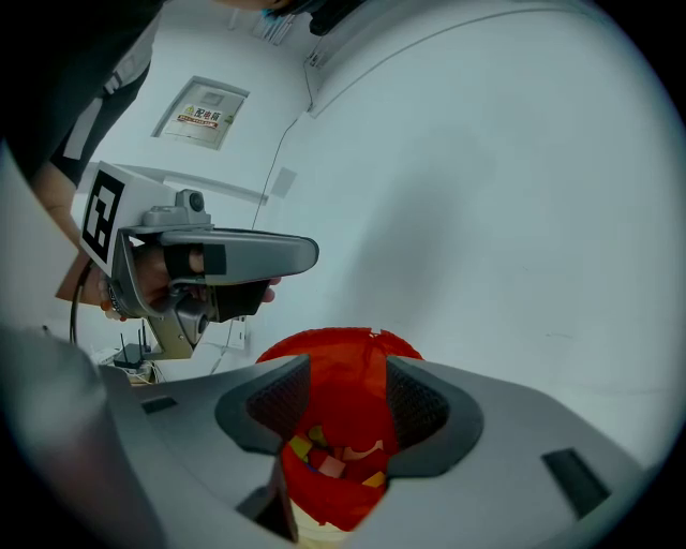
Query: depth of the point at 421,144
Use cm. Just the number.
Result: 31.8
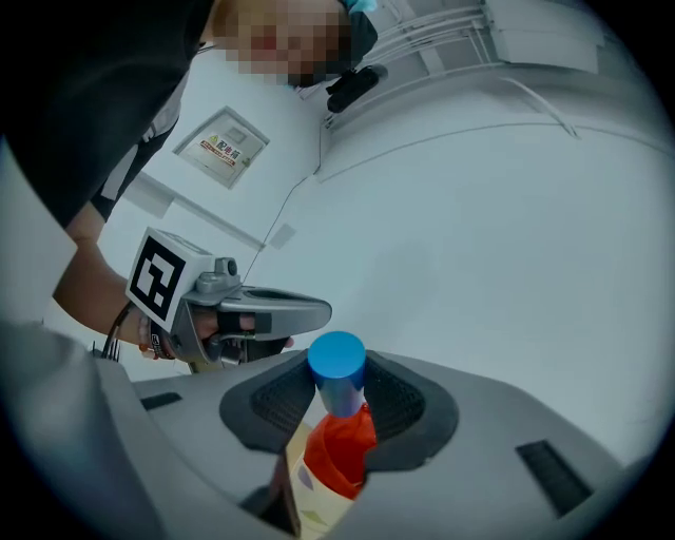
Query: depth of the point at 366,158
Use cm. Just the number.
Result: 93.3
